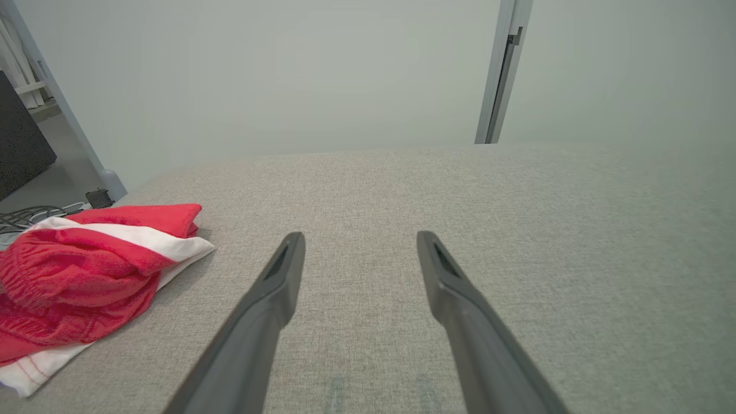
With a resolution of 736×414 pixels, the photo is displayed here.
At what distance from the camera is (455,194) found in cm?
29.2

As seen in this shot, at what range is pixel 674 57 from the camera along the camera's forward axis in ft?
1.959

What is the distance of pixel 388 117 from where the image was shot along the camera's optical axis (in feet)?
2.189

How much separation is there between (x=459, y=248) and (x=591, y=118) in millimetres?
725

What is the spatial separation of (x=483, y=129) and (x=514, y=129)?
8.6 centimetres

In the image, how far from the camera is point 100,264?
0.165 meters

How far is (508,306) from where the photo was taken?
0.185m

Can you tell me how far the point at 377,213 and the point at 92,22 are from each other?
724 mm

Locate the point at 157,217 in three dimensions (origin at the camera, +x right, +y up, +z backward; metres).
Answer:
(-0.159, 0.003, -0.209)

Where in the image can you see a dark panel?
(17, 144)

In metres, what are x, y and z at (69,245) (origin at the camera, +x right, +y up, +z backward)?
(-0.197, -0.016, -0.176)

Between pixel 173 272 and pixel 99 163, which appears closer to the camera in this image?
pixel 173 272

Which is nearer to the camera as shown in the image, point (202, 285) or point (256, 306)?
point (256, 306)

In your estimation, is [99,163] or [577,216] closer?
[577,216]

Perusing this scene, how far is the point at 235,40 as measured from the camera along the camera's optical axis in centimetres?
56.0

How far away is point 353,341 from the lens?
17.3 cm

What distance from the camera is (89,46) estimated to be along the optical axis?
0.546 m

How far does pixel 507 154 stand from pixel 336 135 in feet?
1.385
